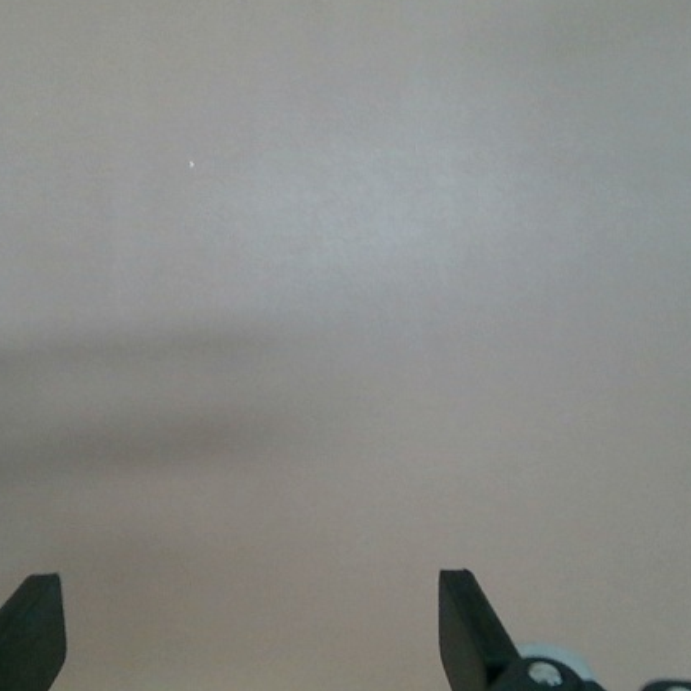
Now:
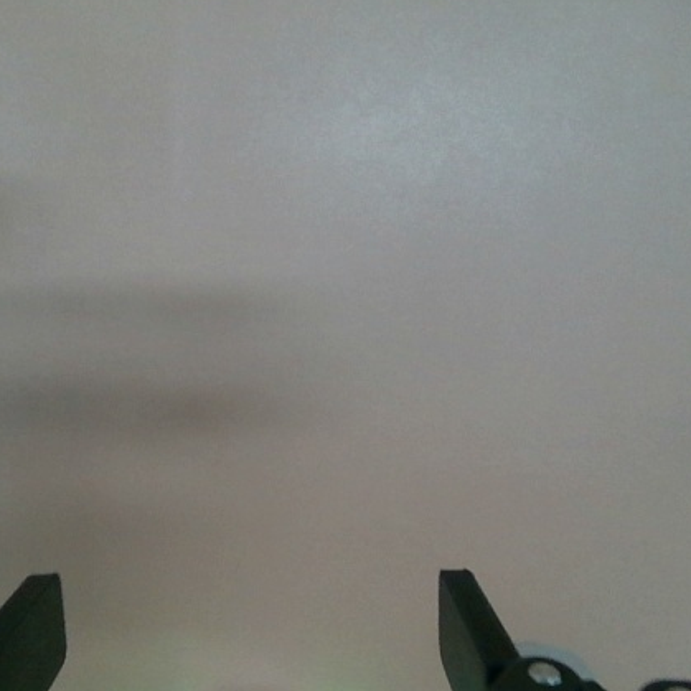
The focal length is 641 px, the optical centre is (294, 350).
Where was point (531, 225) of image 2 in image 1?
[426, 349]
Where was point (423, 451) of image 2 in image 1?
[359, 548]
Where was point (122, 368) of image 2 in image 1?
[91, 503]
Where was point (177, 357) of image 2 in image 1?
[138, 488]
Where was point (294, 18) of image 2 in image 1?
[211, 205]
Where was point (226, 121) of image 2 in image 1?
[163, 290]
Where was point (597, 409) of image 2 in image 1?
[504, 497]
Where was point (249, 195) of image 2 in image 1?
[188, 348]
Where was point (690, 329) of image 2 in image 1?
[571, 421]
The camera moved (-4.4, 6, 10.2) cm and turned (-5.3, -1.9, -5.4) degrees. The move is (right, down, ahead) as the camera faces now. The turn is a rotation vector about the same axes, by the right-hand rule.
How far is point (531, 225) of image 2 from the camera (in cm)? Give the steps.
Same point in image 1: (426, 349)
Lens distortion: small
Without the rotation = (426, 349) rotated by (5.3, 1.9, 5.4) degrees = (451, 303)
Shift in x = 451 - 531 = -80 px
Pixels from centre = 451 - 294 = 157 px
Depth = (focal length × move right - pixels from centre × move ahead) / shift = (641 × (-4.4) - 157 × 10.2) / (-80) = (-2820.4 - 1601.4) / (-80) = -4421.8 / (-80) = 55.3 cm
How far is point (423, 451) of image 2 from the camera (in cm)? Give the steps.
Same point in image 1: (359, 548)
Lens distortion: small
Without the rotation = (359, 548) rotated by (5.3, 1.9, 5.4) degrees = (363, 491)
Shift in x = 363 - 423 = -60 px
Pixels from centre = 363 - 294 = 69 px
Depth = (focal length × move right - pixels from centre × move ahead) / shift = (641 × (-4.4) - 69 × 10.2) / (-60) = (-2820.4 - 703.8) / (-60) = -3524.2 / (-60) = 58.7 cm
